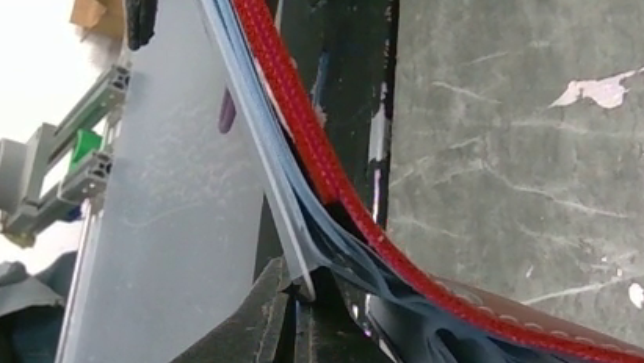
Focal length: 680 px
(1) Does the spot at (187,66) fall at a range of less than 100 cm from the camera? (Y/N)
Solution: Y
(2) Give me the difference in range between the spot at (2,199) and the spot at (439,104), the first being farther. [centimeters] Round it. Just the number.
Solution: 68
(3) What is the depth separation between the spot at (215,254) and the spot at (25,174), the farther of the two (centimeters)? Round it. Just the number.
Solution: 52
(4) does the spot at (107,218) sit further than 100 cm away from the lens
(Y/N)
Solution: N
(5) Distance of the spot at (135,219) from the lens (centimeters)? Round it. Just the number.
Solution: 68
